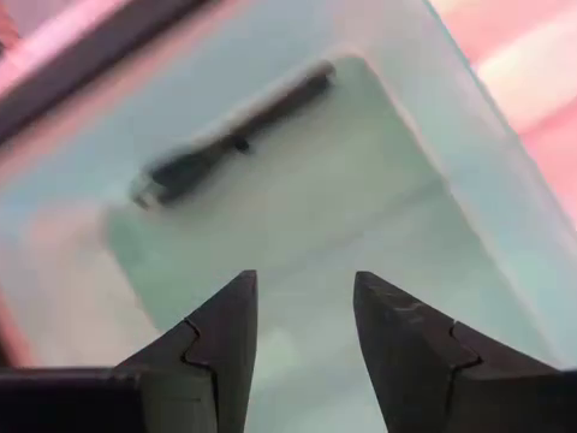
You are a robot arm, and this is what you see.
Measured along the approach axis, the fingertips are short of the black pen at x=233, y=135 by 97 millimetres.
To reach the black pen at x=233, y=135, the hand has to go left.
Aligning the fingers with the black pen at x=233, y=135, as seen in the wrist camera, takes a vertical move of 29 millimetres up.
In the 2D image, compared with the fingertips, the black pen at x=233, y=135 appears higher.
